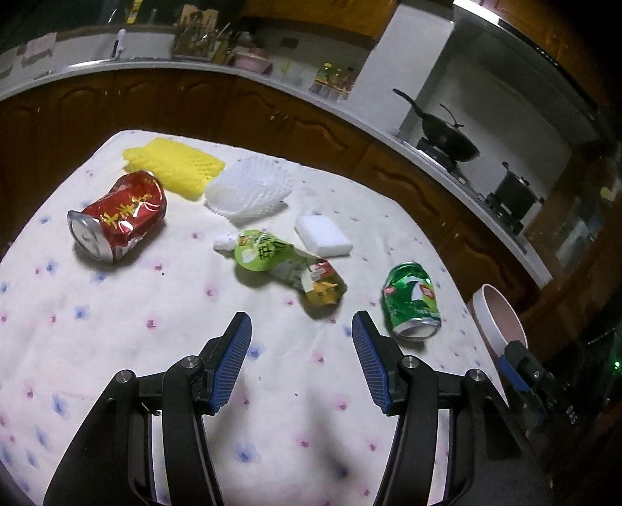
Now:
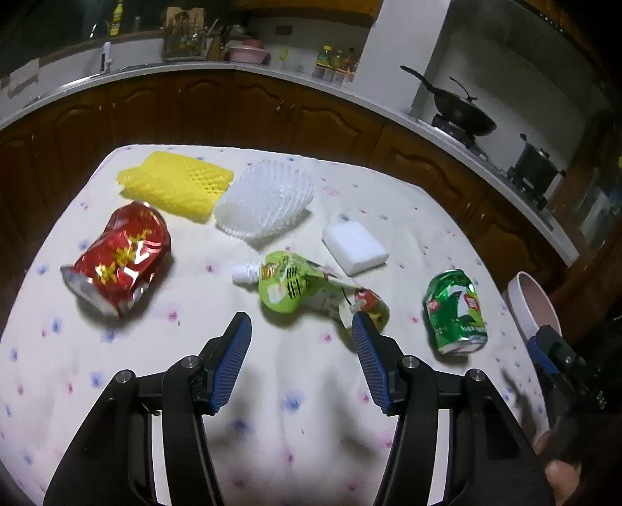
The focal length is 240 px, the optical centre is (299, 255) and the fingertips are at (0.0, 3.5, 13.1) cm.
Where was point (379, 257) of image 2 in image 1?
[343, 246]
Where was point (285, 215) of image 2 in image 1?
[264, 202]
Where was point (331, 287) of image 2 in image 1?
[296, 258]
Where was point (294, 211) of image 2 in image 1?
[273, 200]
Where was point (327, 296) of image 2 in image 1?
[293, 268]
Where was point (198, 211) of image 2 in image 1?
[190, 190]
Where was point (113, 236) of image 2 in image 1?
[118, 194]
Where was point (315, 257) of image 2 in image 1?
[286, 239]
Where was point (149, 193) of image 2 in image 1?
[150, 170]
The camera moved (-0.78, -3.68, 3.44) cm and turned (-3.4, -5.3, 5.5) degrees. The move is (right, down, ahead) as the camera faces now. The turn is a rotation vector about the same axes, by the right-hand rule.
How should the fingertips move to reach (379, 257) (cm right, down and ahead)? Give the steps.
Same point in image 1: (343, 246)
Lens distortion: small
Corrected for the turn = (343, 246) rotated by (3.4, 5.3, -5.5) degrees = (365, 226)
Disparity in y = 226 - 257 = -31 px
Pixels from centre = 226 - 255 = -29 px
Depth = (focal length * move down - pixels from centre * move ahead) / disparity = (240 * (-3.68) - (-29) * 3.44) / (-31) = (-883.2 - (-99.76)) / (-31) = -783.44 / (-31) = 25.3 cm
Right of the camera ≈ 8.7 cm
Down from the camera ≈ 0.3 cm
From the fingertips = (right, down, depth) - fingertips = (8.7, 0.3, 25.3) - (0.0, 3.5, 13.1) = (8.7, -3.2, 12.2) cm
Would closing now pinch that exact spot? no
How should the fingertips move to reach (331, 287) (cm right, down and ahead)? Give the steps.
Same point in image 1: (296, 258)
Lens distortion: small
Corrected for the turn = (296, 258) rotated by (3.4, 5.3, -5.5) degrees = (318, 243)
Disparity in y = 243 - 287 = -44 px
Pixels from centre = 243 - 255 = -12 px
Depth = (focal length * move down - pixels from centre * move ahead) / disparity = (240 * (-3.68) - (-12) * 3.44) / (-44) = (-883.2 - (-41.28)) / (-44) = -841.92 / (-44) = 19.1 cm
Right of the camera = (x - centre x) * depth / focal length = (331 - 299) * 19.1 / 240 = 2.5 cm
Down from the camera = (y - centre y) * depth / focal length = (287 - 255) * 19.1 / 240 = 2.5 cm
From the fingertips = (right, down, depth) - fingertips = (2.5, 2.5, 19.1) - (0.0, 3.5, 13.1) = (2.5, -1.0, 6.0) cm
Would closing now pinch that exact spot? no
